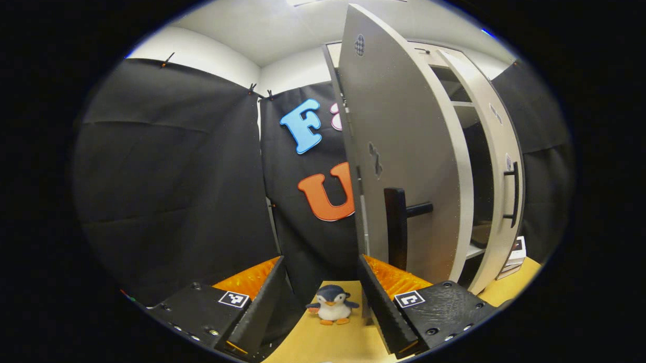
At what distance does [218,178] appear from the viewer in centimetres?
65.1

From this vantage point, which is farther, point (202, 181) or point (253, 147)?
point (253, 147)

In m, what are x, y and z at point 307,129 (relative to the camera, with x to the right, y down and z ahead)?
(-0.092, -0.342, 0.916)

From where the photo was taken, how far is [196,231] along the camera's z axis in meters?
0.503

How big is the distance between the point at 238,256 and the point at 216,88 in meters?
0.975

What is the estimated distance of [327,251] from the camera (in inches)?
35.00

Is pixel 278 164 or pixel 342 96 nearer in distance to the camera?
pixel 342 96

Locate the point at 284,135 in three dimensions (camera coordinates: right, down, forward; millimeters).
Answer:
(-230, -314, 951)

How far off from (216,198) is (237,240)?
25.2 cm

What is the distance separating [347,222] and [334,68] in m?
0.798

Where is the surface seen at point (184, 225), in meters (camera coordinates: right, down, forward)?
(-0.534, 0.187, 0.455)

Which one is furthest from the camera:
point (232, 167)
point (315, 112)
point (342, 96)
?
point (315, 112)

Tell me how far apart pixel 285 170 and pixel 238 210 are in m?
0.371

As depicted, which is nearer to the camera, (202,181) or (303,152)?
(202,181)

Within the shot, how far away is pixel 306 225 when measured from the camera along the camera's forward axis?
0.912m

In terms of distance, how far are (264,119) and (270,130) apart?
4.19 inches

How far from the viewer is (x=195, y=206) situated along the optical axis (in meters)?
0.524

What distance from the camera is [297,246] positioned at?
92.4 centimetres

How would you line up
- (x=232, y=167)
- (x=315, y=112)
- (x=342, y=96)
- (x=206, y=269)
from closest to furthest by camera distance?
(x=342, y=96) < (x=206, y=269) < (x=232, y=167) < (x=315, y=112)

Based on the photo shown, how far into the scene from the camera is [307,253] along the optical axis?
0.913m

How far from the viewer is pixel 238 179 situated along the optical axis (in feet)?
2.505

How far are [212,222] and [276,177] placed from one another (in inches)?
18.42

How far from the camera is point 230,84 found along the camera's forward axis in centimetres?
68.5
